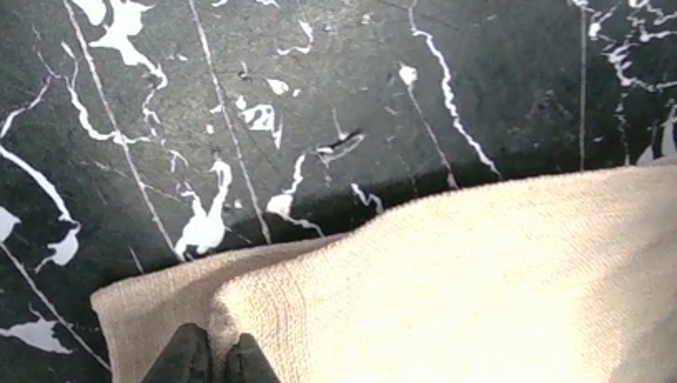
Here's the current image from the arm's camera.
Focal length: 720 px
Q: closer one? the spot at column 415, row 322 / the spot at column 569, row 335
A: the spot at column 415, row 322
Q: distance the spot at column 415, row 322 and the spot at column 569, row 335
I need it in centimeters.
A: roughly 5.6 cm
Q: I need to know which is nearer the camera, the spot at column 150, row 129 or the spot at column 328, row 328.
A: the spot at column 150, row 129
